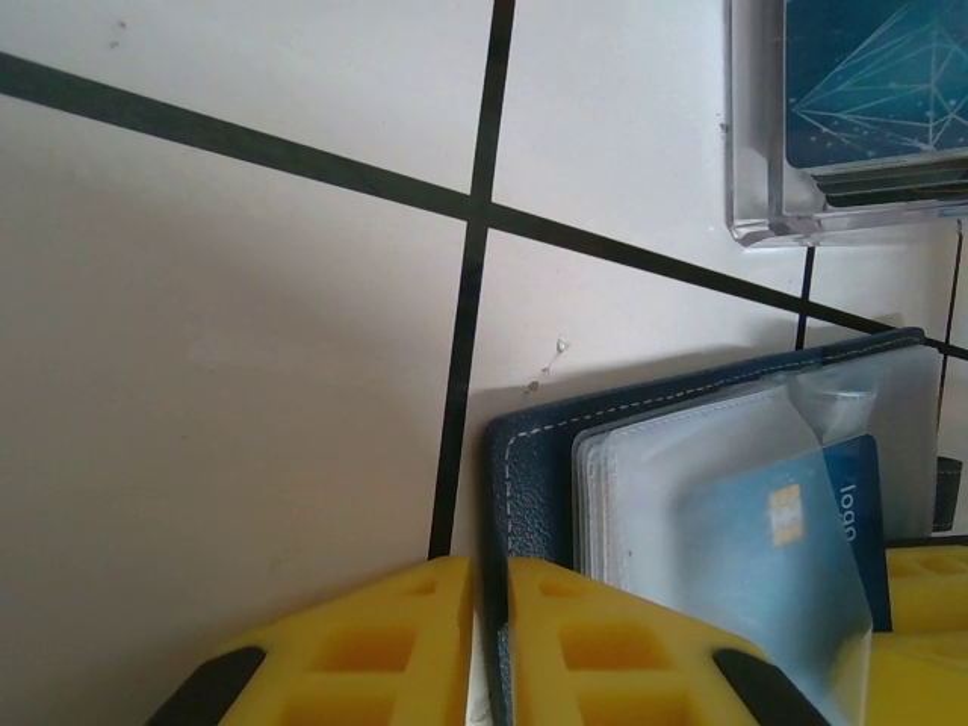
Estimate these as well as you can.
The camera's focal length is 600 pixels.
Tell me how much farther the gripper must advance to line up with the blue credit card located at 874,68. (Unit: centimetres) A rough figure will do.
6 centimetres along the approach axis.
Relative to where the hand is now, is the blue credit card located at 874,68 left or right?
I'm going with right.
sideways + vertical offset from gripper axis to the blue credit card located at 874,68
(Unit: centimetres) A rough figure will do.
You'd move 7 centimetres right and 7 centimetres up.
